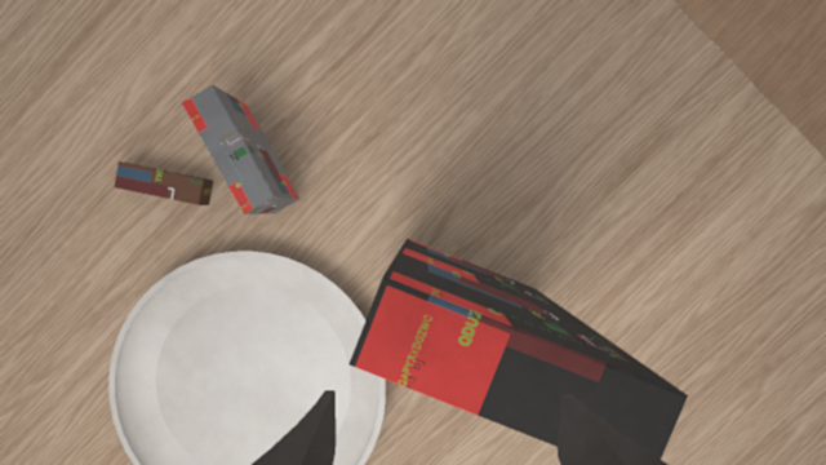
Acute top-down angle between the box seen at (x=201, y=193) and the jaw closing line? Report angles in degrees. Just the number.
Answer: 10
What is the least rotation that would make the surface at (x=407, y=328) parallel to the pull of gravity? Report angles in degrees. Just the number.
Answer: 90
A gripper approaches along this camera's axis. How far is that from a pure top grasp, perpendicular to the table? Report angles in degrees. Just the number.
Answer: 3
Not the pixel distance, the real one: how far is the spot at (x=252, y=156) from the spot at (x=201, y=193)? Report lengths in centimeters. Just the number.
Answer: 7
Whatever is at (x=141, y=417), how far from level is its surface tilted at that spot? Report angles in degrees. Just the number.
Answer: 23
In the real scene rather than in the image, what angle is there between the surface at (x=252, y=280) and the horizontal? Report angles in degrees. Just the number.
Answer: 15
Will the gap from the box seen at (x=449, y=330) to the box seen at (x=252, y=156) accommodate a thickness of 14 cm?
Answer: Nope.
